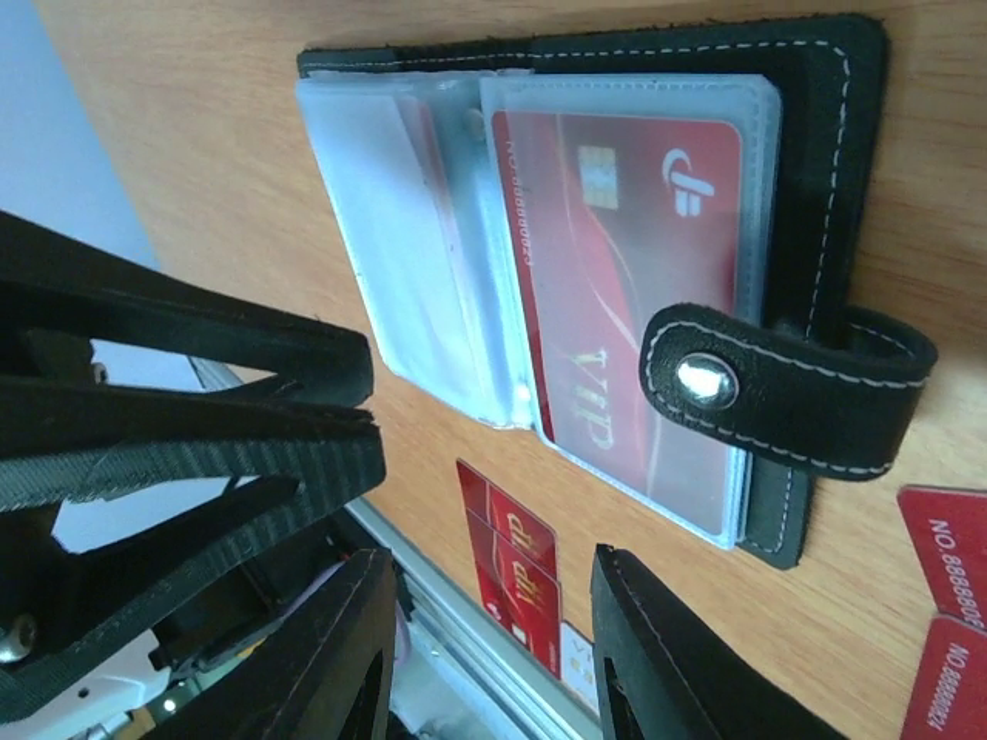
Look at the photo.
<question>From the camera's view, to sweep the red card seen at (947, 520) away from the gripper, do you sweep to the right?</question>
<answer>yes</answer>
<question>After flipping this image so top swaps with bottom, is the red card seen at (947, 520) on the right or left?</question>
<answer>right</answer>
